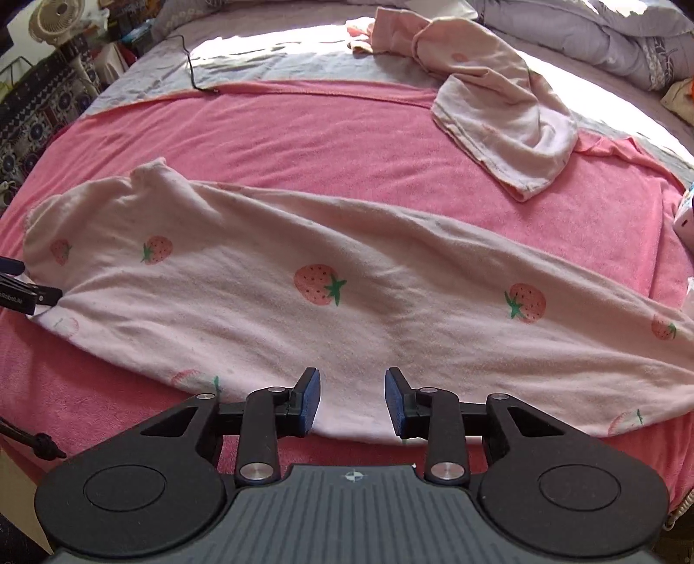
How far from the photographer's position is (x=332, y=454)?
0.567ft

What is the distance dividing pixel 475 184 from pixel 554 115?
247 mm

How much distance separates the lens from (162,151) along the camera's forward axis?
0.990ft

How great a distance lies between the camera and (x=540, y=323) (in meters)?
0.199

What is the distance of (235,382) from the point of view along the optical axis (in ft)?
0.602

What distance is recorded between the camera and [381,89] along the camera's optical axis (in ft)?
1.150

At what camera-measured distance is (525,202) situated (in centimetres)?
27.0

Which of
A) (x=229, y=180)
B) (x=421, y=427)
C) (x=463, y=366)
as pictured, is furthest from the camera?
(x=229, y=180)

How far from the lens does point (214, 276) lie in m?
0.216

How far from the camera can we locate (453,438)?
69mm

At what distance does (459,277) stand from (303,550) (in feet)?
0.654

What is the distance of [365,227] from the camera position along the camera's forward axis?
0.226 m

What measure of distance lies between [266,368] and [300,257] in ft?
0.261

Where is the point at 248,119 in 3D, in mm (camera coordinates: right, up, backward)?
(-124, 213, -322)

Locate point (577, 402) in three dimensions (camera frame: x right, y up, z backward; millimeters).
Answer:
(147, -66, -170)

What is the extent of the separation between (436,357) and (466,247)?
80 millimetres

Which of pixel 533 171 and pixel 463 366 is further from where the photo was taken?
pixel 533 171

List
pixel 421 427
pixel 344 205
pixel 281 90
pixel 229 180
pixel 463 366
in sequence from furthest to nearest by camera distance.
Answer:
1. pixel 281 90
2. pixel 229 180
3. pixel 344 205
4. pixel 463 366
5. pixel 421 427

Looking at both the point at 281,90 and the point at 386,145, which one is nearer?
the point at 386,145

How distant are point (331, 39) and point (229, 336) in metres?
0.566

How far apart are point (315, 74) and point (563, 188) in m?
0.364

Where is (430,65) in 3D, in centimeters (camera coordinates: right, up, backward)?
(11.0, 34.4, -37.3)

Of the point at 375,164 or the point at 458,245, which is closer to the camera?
the point at 458,245
